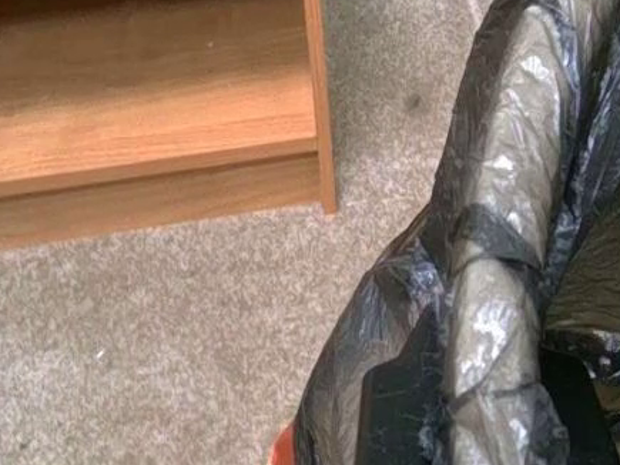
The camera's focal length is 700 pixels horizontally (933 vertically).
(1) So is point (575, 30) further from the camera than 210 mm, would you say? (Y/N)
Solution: N.
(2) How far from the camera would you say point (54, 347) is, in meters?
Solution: 0.560 m.
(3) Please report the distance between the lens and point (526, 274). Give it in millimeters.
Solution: 110 mm.
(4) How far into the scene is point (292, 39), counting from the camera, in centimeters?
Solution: 65.0 cm.
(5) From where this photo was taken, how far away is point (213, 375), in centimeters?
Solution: 52.8 cm.
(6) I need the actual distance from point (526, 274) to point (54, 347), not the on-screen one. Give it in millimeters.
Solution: 508 mm.
